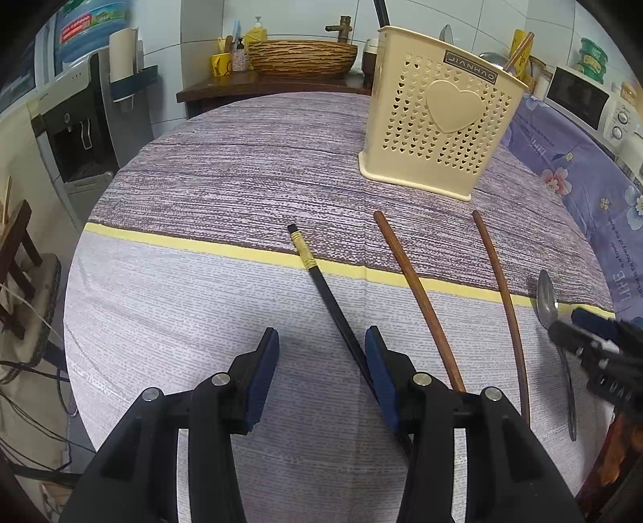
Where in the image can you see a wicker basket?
[301,56]

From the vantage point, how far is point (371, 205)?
20.6cm

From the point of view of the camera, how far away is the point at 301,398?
0.362ft

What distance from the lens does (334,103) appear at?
40.7cm

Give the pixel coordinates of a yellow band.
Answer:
(181, 245)

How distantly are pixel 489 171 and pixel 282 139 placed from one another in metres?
0.322

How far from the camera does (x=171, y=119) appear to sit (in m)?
0.654

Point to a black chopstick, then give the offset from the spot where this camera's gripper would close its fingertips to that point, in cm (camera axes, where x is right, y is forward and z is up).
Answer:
(328, 298), offset (0.4, 1.5, 1.8)

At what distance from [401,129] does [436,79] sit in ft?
0.198

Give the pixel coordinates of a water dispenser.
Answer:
(76, 132)

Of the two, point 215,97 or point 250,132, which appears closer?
point 250,132

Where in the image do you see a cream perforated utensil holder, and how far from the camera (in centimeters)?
(437,116), 16.8 centimeters

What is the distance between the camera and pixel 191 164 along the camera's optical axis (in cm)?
22.9

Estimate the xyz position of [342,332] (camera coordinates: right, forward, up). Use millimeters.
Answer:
(11, 134, -34)

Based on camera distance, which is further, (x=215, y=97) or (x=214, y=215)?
(x=215, y=97)

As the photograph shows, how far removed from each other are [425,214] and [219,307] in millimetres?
188

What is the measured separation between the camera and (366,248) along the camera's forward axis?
17.5cm

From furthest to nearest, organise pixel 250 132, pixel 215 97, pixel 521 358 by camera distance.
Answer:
pixel 215 97 → pixel 250 132 → pixel 521 358

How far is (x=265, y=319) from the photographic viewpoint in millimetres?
135

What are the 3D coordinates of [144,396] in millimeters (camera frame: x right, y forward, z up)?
(-62, 61, -44)

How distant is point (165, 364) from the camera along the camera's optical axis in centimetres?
10.9

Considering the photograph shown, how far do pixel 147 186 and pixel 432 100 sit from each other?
288 millimetres
